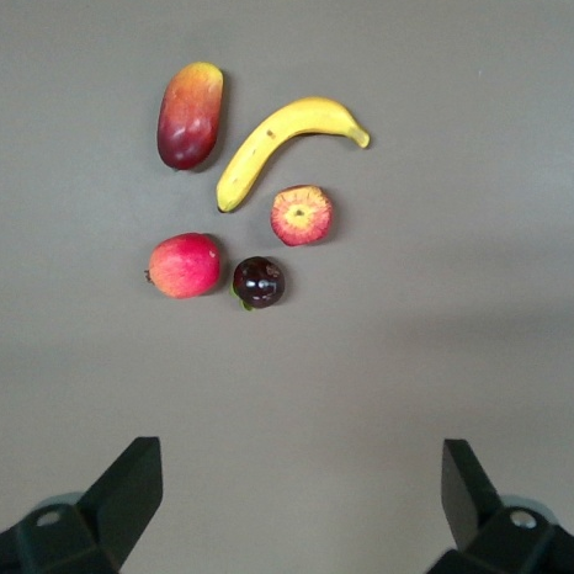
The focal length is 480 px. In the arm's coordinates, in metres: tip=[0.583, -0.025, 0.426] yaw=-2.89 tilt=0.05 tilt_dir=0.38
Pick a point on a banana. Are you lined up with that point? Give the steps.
Banana: pixel (312, 115)
Going straight down, the gripper lands at: (340, 301)
Gap right in the image ≈ -0.026 m
Gap up in the image ≈ 0.214 m
Image right, in the arm's axes = (cos(yaw), sin(yaw)) = (cos(-2.89), sin(-2.89)) = (-0.969, -0.249)
Image up, in the arm's axes = (-sin(yaw), cos(yaw)) = (0.249, -0.969)
Move = gap right · image right + gap up · image up = -0.026 · (-0.969, -0.249) + 0.214 · (0.249, -0.969) = (0.078, -0.201) m
Target = tip + move = (0.583, -0.025) + (0.078, -0.201) = (0.661, -0.226) m
Distance to move = √(0.078² + (-0.201)²) = 0.216 m
Lined up (within 0.02 m)? 0.216 ≥ 0.02, so no
